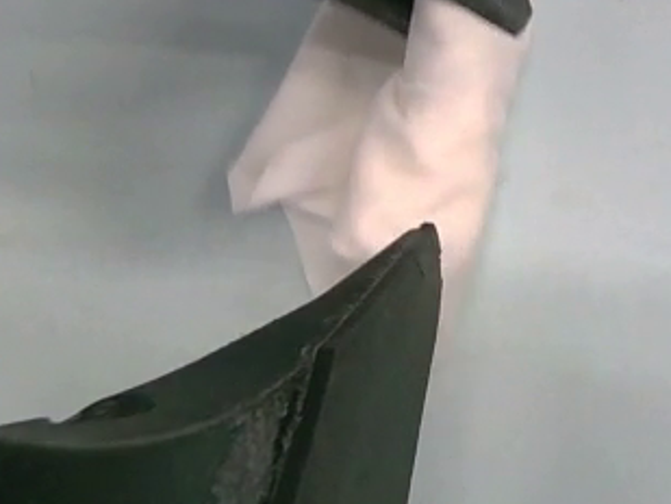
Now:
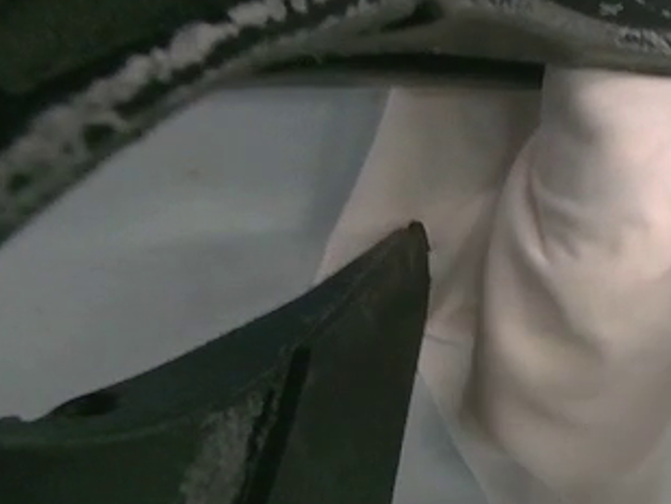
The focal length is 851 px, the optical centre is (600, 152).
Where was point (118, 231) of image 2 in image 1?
[122, 124]
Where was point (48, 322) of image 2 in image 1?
[66, 175]
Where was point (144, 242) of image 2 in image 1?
[136, 133]
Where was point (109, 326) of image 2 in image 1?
[102, 182]
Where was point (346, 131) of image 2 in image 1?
[278, 78]
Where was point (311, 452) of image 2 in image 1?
on the gripper
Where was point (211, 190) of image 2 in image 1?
[185, 105]
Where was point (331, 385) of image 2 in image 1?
on the gripper
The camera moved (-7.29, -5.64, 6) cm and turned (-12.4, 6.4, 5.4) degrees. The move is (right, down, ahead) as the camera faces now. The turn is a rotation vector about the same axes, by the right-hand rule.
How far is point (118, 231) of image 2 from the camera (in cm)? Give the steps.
Match in image 1: (122, 124)
Lens distortion: small
Corrected for the turn = (122, 124) rotated by (12.4, -6.4, -5.4) degrees = (-37, -18)
Parallax in y = -18 - 231 = -249 px
Pixels from centre = -18 - 152 = -170 px
Depth = (focal length * move down - pixels from centre * move ahead) / parallax = (851 * (-5.64) - (-170) * 6) / (-249) = (-4799.64 - (-1020)) / (-249) = -3779.64 / (-249) = 15.2 cm
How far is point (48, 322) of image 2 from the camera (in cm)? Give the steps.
Match in image 1: (66, 175)
Lens distortion: small
Corrected for the turn = (66, 175) rotated by (12.4, -6.4, -5.4) degrees = (-89, 44)
Parallax in y = 44 - 322 = -278 px
Pixels from centre = 44 - 152 = -108 px
Depth = (focal length * move down - pixels from centre * move ahead) / parallax = (851 * (-5.64) - (-108) * 6) / (-278) = (-4799.64 - (-648)) / (-278) = -4151.64 / (-278) = 14.9 cm
